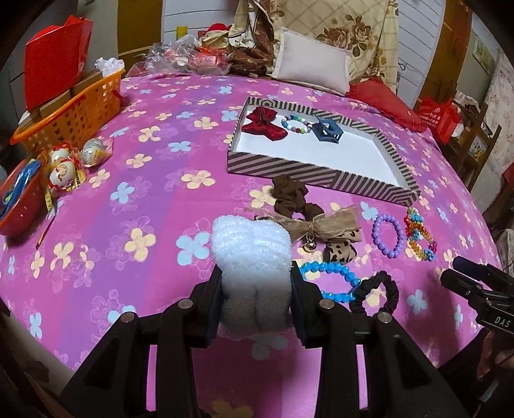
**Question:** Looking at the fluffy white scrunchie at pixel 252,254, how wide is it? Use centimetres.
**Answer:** 3.7

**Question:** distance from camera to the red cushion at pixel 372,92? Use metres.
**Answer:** 0.679

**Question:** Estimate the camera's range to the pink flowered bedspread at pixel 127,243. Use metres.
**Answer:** 0.182

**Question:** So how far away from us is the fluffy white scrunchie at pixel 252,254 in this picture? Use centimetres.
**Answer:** 10.4

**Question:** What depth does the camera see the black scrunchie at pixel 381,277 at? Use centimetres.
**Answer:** 18.2

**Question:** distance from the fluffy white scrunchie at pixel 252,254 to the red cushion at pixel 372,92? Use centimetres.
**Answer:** 99.7

